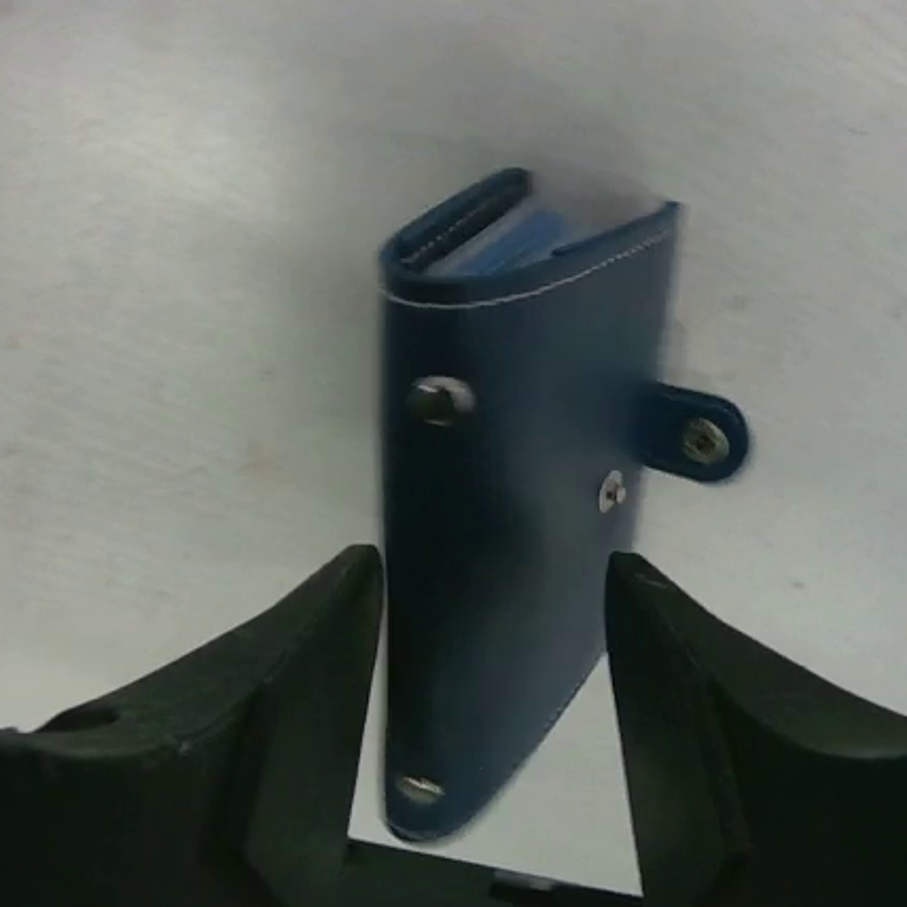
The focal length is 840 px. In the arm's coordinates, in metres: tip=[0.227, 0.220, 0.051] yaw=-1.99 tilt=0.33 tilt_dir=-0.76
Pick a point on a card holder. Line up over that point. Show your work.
Card holder: at (516, 505)
Spot straight below the gripper: (491, 564)
Error right in the image ~ 0.004 m
Error up in the image ~ 0.014 m
Image right, in the arm's axes = (cos(yaw), sin(yaw)) = (cos(-1.99), sin(-1.99)) = (-0.407, -0.913)
Image up, in the arm's axes = (-sin(yaw), cos(yaw)) = (0.913, -0.407)
Move = error right * image right + error up * image up = 0.004 * (-0.407, -0.913) + 0.014 * (0.913, -0.407) = (0.011, -0.009) m
New position = tip + move = (0.227, 0.220) + (0.011, -0.009) = (0.238, 0.211) m
Distance to move = sqrt(0.011**2 + (-0.009)**2) = 0.014 m
Lined up already (within 0.02 m)? 0.014 < 0.02, so yes
